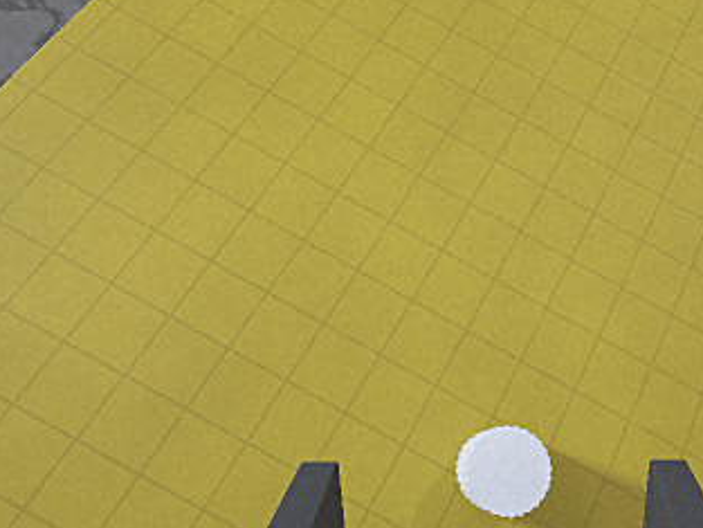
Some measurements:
nearest pick (the cap at (504, 470), the spot at (421, 10)) = The cap at (504, 470).
estimated depth of the spot at (549, 396) = 15.9 cm.
the spot at (120, 353)–the cap at (504, 470) distance = 10.1 cm.
deeper object, the spot at (448, 484) vs the spot at (531, 477) = The spot at (448, 484).
the spot at (151, 425) distance from viewpoint = 16.5 cm.
Euclidean distance the spot at (270, 275) to the spot at (151, 425) = 4.6 cm.
